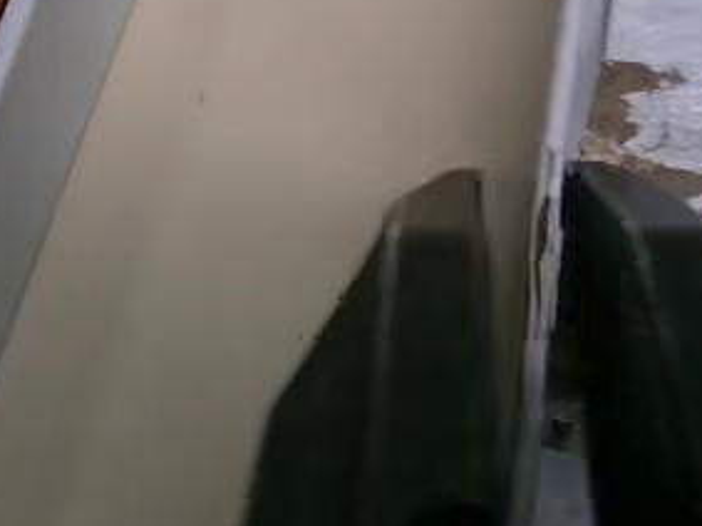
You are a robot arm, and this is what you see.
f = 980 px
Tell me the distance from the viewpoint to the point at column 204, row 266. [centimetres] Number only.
11.0
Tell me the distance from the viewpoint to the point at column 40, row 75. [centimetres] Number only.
10.3
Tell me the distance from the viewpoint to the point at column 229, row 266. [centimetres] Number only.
11.0
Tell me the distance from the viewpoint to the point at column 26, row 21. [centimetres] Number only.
9.8
